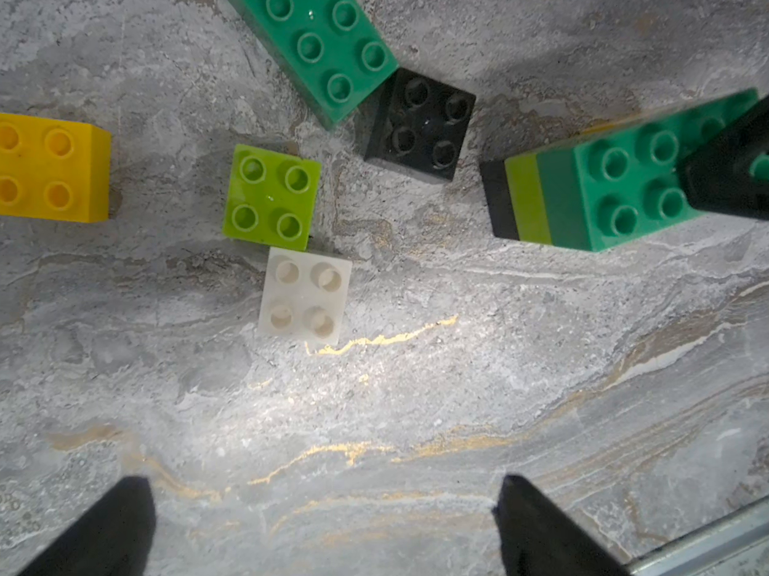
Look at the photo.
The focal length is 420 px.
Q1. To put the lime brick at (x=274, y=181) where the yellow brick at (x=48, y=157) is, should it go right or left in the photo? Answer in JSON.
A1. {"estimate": "left"}

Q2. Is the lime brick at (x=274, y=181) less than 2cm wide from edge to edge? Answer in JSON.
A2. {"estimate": false}

